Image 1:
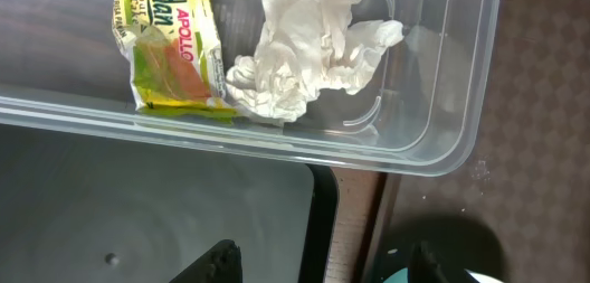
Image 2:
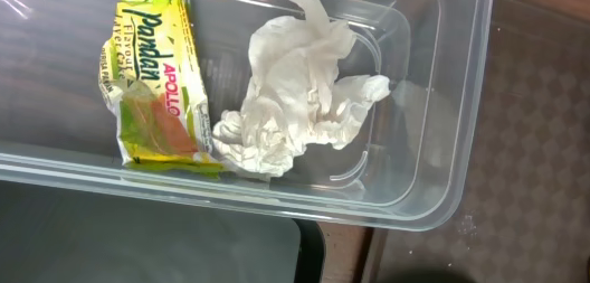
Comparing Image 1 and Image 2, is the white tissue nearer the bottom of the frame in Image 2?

yes

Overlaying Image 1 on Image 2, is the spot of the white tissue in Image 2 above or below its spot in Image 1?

below

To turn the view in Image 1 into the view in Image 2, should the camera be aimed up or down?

up

